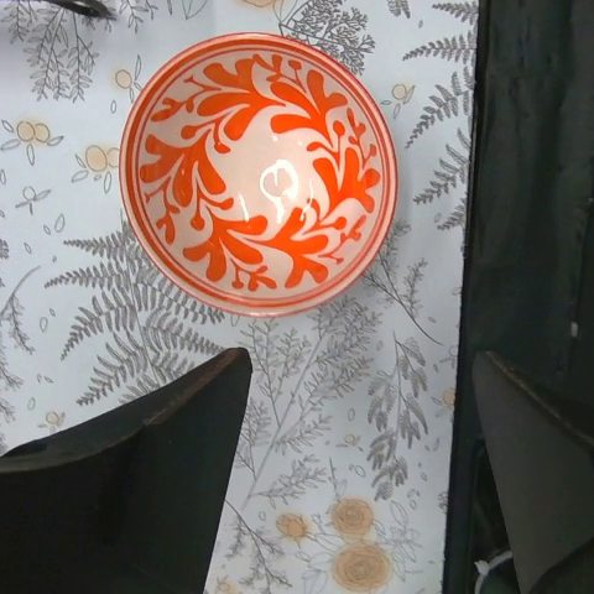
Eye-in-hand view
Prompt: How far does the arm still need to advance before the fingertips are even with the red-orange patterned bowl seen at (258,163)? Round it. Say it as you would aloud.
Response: twelve centimetres

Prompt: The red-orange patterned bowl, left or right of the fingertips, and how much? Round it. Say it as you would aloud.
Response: five centimetres left

